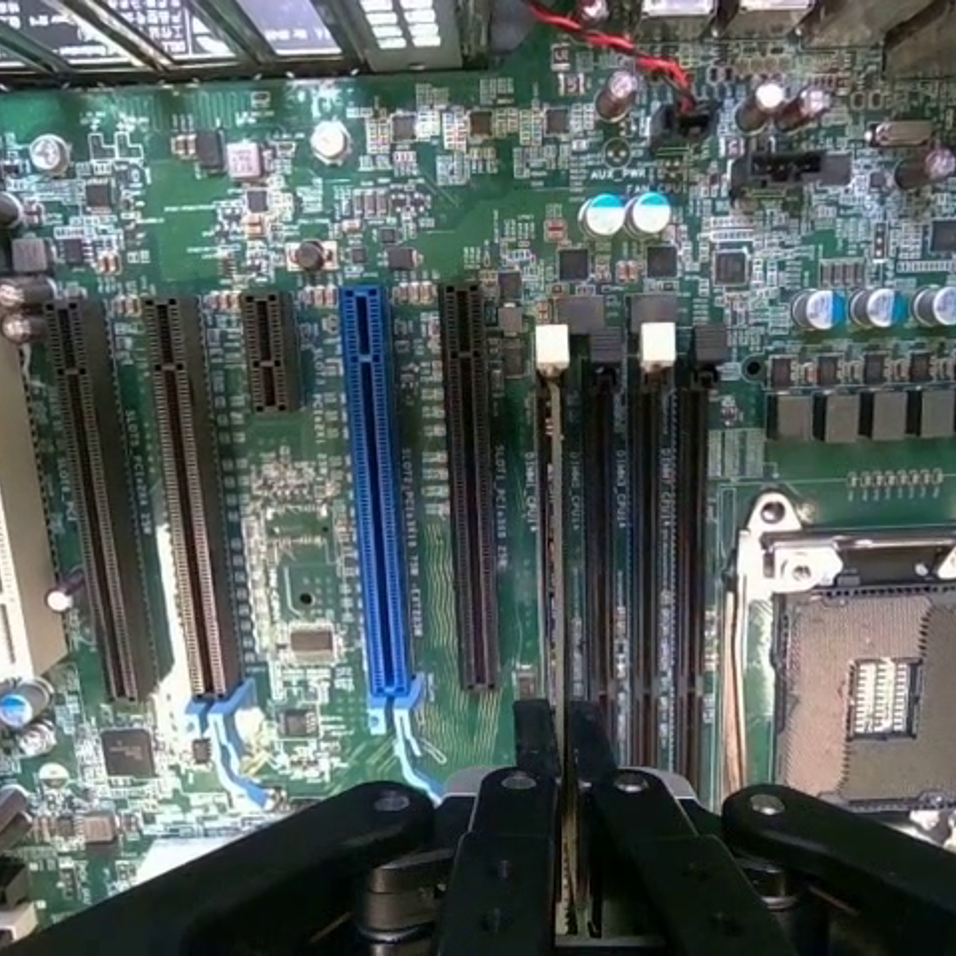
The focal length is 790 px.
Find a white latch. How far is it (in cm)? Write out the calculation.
Location: (552, 349)
Edge pixels: (551, 325), (551, 377)
Apparent span = 377 − 325 = 52 px
True span ≈ 1.1 cm
Distance = focal length × true span ÷ apparent span = 790 × 1.1 ÷ 52 = 16.7 cm
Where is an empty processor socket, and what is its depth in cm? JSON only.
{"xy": [887, 688], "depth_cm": 18.6}
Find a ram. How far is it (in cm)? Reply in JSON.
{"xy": [552, 538], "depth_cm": 17.6}
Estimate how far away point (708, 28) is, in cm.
15.6
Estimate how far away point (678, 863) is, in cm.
8.5
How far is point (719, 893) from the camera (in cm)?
7.9
